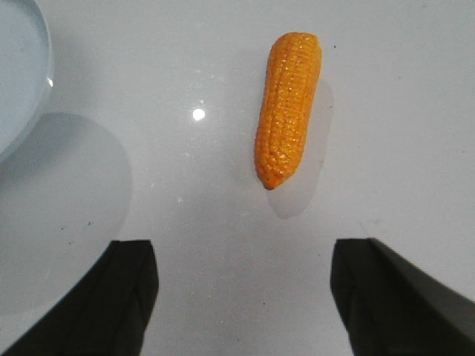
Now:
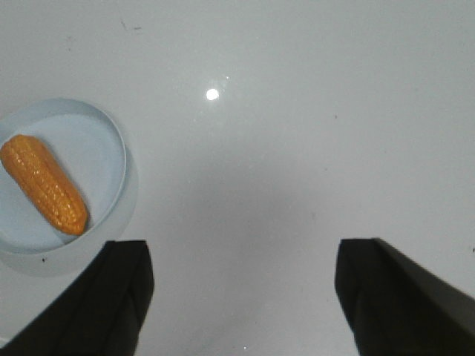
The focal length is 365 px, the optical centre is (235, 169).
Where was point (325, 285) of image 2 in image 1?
hidden
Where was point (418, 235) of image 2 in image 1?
[457, 167]
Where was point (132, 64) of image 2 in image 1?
[90, 21]
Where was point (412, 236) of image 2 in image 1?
[449, 170]
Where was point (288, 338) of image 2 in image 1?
[309, 313]
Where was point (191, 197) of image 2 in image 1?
[170, 158]
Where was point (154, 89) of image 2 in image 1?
[116, 44]
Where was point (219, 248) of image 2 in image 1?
[209, 212]
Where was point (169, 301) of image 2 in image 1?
hidden
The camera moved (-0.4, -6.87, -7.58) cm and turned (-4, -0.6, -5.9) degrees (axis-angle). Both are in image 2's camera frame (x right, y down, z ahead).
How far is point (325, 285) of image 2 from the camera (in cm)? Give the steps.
In image 1: hidden, so can't triangulate
Depth ~ 35.4 cm
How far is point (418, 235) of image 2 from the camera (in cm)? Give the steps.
In image 1: (457, 167)
Lens distortion: small
Without the rotation = (457, 167) rotated by (4, 0.6, 5.9) degrees = (463, 165)
Shift in y = 165 - 235 = -70 px
Pixels from centre = 165 - 169 = -4 px
Depth = (focal length * move down - pixels from centre * move ahead) / shift = (365 * (-6.87) - (-4) * (-7.58)) / (-70) = (-2507.55 - 30.32) / (-70) = -2537.87 / (-70) = 36.3 cm
